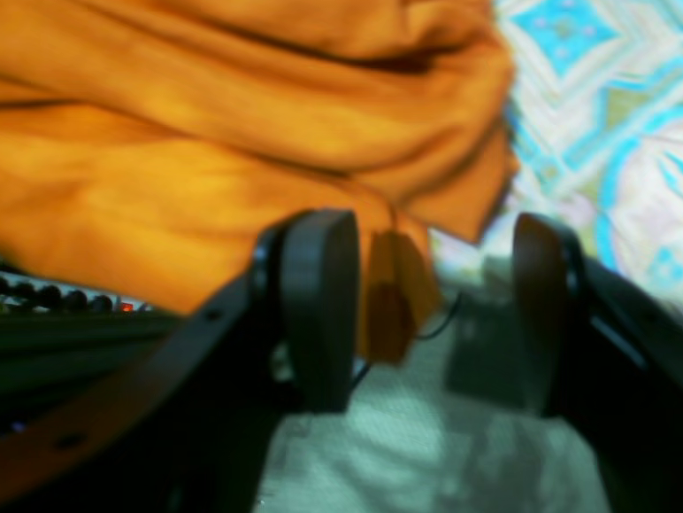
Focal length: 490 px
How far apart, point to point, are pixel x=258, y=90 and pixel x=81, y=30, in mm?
57 mm
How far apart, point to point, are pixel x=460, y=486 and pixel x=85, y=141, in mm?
873 mm
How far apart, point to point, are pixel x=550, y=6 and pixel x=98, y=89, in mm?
155 mm
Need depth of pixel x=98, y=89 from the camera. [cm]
16.2 cm
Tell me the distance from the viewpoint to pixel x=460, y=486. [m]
0.850 m
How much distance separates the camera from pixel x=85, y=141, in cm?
16.8 cm
